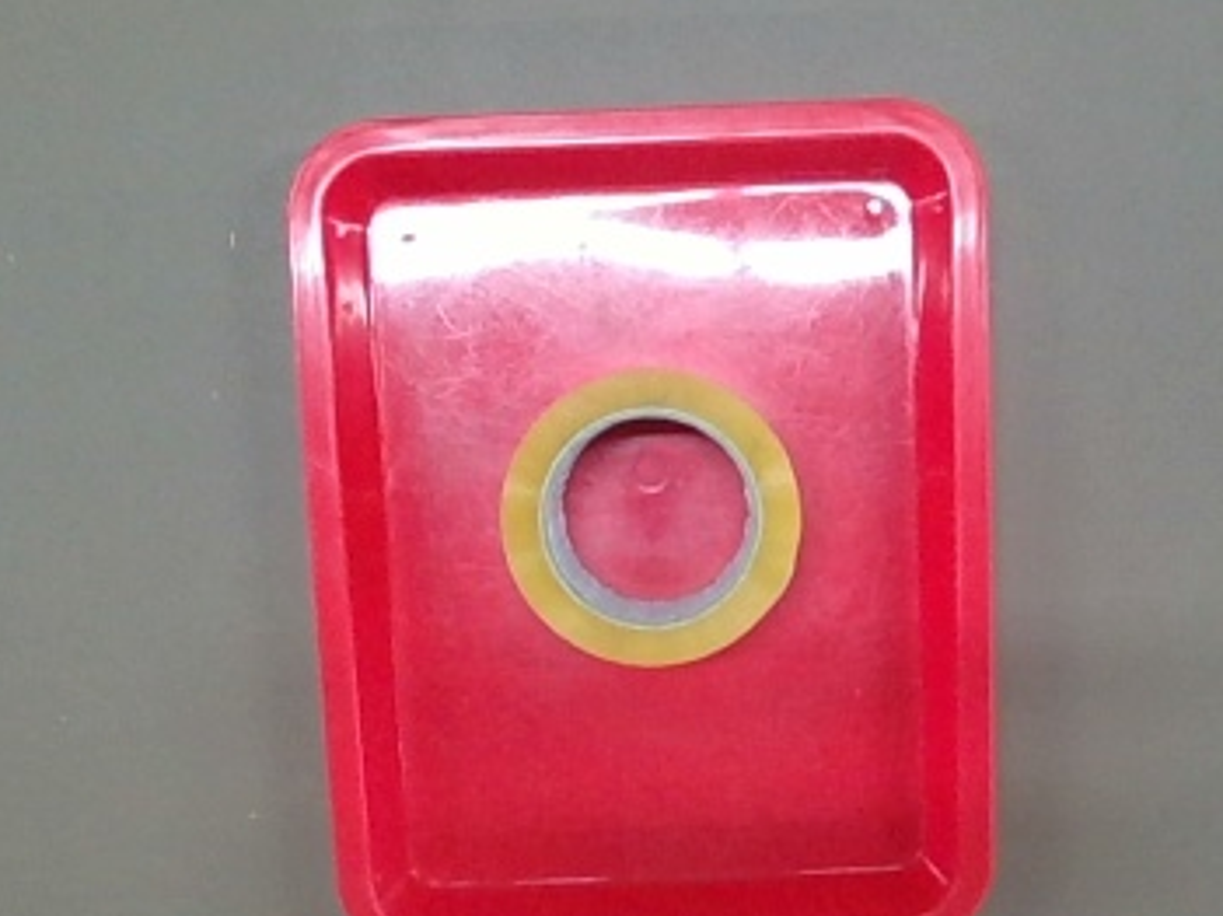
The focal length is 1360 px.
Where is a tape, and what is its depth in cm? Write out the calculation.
Location: (637, 631)
Opposite edges: (545, 412), (757, 625)
Size in pixels = sqrt((757 - 545)^2 + (625 - 412)^2) = 301 px
True size: about 11.2 cm
Distance from the camera = focal length * true size / size in pixels = 1360 * 11.2 / 301 = 50.6 cm
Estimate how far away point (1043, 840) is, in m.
0.574
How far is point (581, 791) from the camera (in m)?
0.570
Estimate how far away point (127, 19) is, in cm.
53.1
